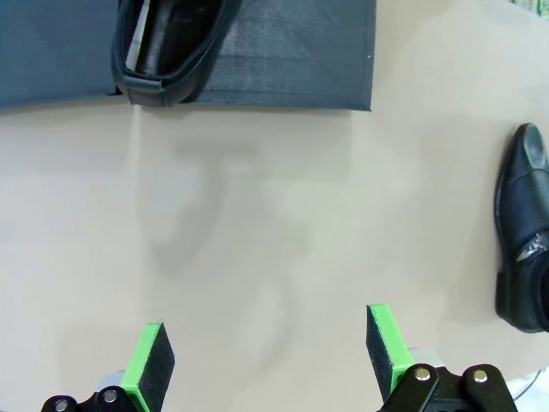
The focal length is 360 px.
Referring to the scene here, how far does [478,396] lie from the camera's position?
77mm

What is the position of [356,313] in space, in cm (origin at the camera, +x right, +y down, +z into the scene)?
(9.5, 12.3, 39.5)

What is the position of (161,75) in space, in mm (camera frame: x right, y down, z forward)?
(-82, -97, 246)

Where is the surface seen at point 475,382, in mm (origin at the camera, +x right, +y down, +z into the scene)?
(58, 49, 83)

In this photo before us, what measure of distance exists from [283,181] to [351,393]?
0.275 meters

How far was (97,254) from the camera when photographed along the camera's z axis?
348 mm

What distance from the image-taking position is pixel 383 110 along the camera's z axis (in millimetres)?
383

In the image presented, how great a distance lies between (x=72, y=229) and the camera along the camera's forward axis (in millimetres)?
342

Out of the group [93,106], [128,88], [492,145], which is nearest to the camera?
[128,88]

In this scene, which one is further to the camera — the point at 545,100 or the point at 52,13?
the point at 545,100

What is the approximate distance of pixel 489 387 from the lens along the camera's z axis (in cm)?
7.9

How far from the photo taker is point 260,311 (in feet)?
1.241

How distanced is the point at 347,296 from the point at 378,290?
1.51 inches

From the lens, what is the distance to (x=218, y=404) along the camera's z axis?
378mm

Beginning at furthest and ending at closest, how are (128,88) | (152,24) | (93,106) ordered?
(93,106)
(152,24)
(128,88)

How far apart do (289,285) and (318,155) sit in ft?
0.462

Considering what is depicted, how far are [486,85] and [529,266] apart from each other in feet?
0.780

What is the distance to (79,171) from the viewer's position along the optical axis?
33.9 cm

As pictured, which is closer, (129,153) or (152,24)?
(152,24)

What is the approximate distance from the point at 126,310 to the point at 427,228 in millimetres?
354

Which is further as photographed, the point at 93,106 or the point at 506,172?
the point at 506,172

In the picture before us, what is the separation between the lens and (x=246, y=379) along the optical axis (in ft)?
1.251

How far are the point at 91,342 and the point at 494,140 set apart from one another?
21.86 inches
